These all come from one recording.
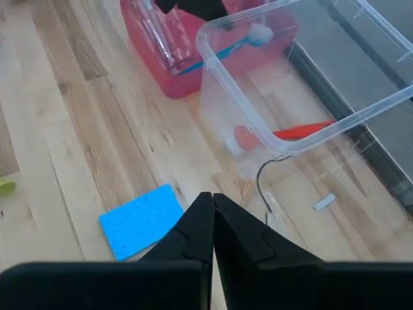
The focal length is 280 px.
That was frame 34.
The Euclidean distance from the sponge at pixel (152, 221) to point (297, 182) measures 230mm.
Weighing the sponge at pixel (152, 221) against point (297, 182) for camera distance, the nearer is the sponge at pixel (152, 221).
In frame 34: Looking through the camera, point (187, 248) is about 64mm away.
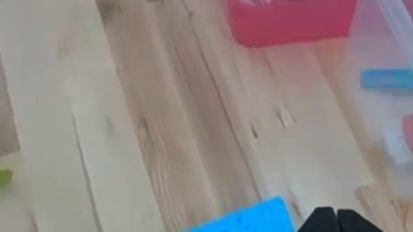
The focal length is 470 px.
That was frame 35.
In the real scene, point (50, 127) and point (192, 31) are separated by 148mm, point to point.
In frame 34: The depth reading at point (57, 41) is 471mm.
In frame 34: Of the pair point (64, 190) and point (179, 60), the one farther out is point (179, 60).
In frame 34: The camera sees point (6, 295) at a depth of 34mm.
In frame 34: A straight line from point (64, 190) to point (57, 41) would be 278mm long.
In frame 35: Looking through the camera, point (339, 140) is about 399mm away.
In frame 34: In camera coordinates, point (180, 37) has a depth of 470mm.
